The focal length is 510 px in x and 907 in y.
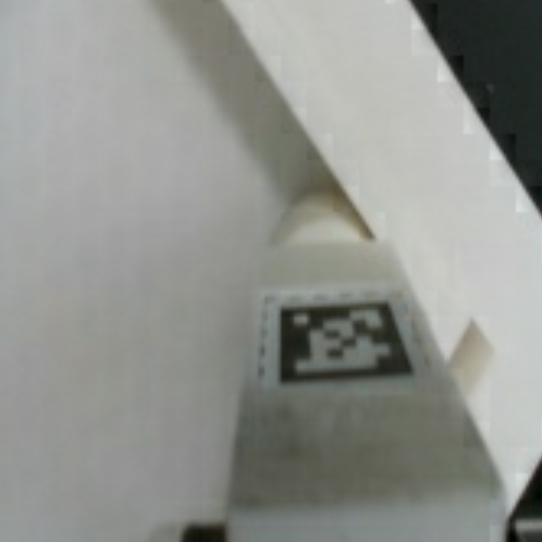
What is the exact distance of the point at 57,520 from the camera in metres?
0.171

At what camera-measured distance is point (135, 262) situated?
15.6cm

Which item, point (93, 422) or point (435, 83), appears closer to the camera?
point (435, 83)

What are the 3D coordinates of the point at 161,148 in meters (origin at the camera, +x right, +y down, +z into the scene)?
(-0.031, -0.020, 0.151)

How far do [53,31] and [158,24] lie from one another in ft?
0.096

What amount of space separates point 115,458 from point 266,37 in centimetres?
9.3

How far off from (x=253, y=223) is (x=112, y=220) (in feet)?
0.135

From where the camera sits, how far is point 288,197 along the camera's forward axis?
149 millimetres

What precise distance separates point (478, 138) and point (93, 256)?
109mm

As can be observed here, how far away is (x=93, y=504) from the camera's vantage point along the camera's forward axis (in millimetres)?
169

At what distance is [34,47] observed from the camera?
0.151 m

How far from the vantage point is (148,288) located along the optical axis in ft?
0.515

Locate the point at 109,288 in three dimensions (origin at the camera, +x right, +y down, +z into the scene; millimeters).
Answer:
(-48, 3, 158)

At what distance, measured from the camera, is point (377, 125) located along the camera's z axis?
0.376 feet

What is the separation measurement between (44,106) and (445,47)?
11.3cm

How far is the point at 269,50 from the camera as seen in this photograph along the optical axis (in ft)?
0.379

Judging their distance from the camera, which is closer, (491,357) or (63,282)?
(491,357)

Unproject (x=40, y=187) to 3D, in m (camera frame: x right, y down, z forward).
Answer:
(-0.066, -0.014, 0.156)

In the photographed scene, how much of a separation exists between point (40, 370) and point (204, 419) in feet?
0.165

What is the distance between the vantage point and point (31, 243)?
15.9 cm

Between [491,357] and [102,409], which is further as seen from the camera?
[102,409]
